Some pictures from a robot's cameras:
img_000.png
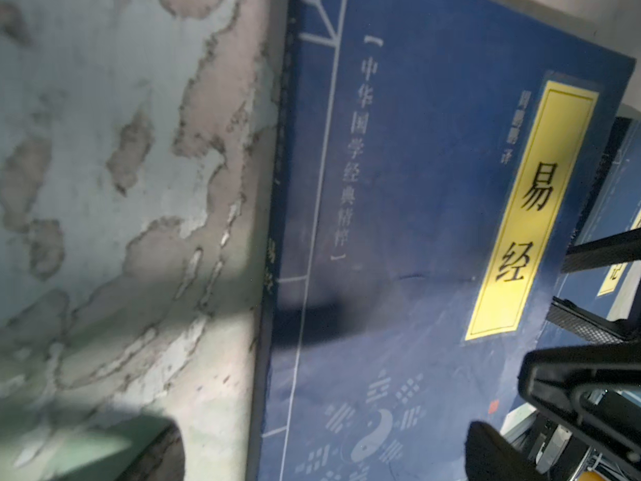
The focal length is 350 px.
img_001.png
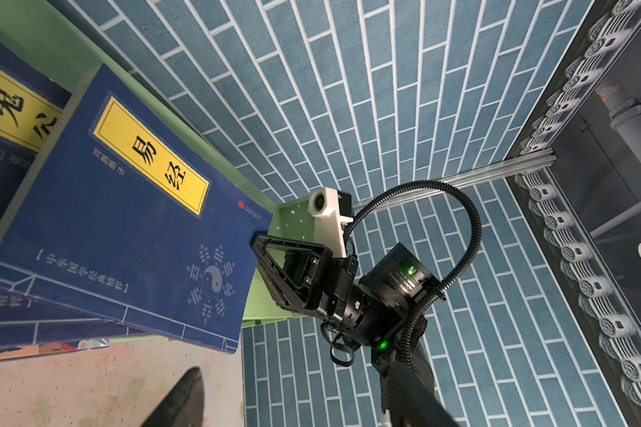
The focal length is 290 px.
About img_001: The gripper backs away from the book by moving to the right.
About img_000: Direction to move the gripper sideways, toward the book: right.
